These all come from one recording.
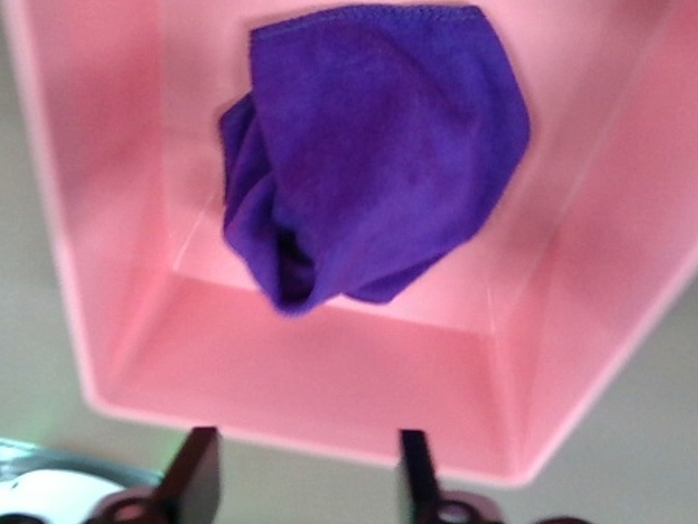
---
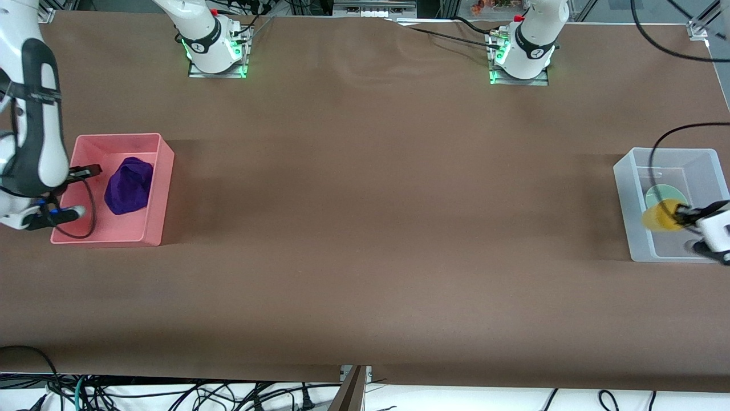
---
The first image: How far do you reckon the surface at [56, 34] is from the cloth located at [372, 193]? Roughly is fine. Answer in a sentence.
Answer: A straight line from the surface at [56, 34] to the cloth located at [372, 193] would be 139 millimetres long.
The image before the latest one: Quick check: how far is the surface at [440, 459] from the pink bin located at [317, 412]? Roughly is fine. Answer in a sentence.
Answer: The actual distance between the surface at [440, 459] and the pink bin located at [317, 412] is close to 73 millimetres.
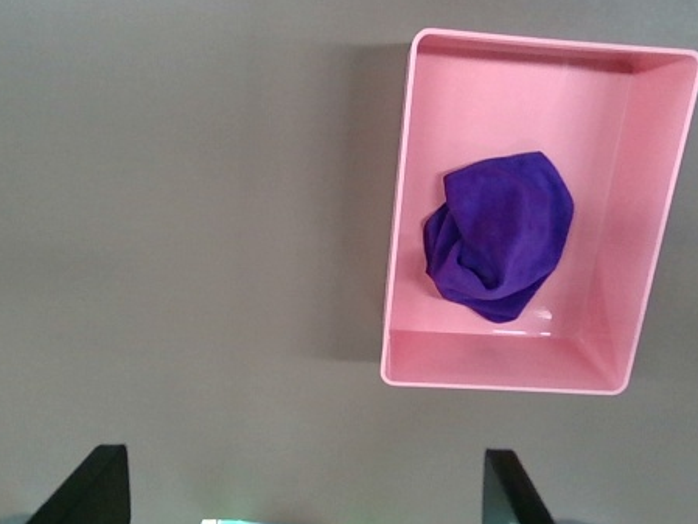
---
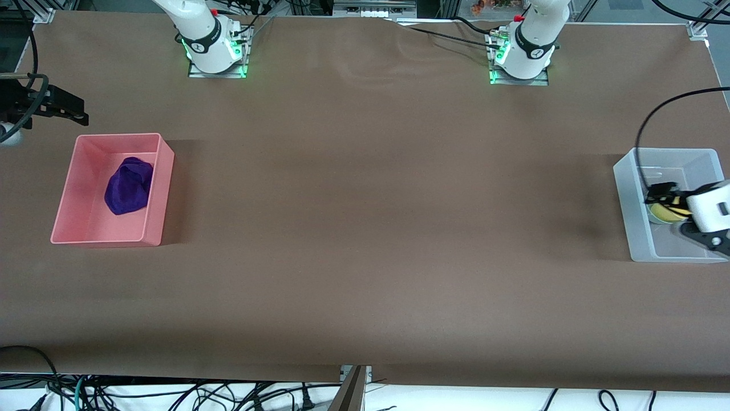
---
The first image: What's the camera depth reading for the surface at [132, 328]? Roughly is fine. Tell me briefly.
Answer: The surface at [132, 328] is at a depth of 343 millimetres.
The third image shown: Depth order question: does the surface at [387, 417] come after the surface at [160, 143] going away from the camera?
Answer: yes
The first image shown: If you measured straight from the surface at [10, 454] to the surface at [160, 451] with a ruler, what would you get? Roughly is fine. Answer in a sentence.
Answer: A string stretched from the surface at [10, 454] to the surface at [160, 451] would measure 161 millimetres.
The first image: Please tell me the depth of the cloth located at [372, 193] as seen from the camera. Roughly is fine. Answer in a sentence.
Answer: The estimated depth of the cloth located at [372, 193] from the camera is 272 millimetres.
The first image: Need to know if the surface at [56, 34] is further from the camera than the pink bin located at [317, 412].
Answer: no
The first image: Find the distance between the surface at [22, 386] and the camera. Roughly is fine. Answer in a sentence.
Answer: Looking through the camera, the surface at [22, 386] is about 497 millimetres away.
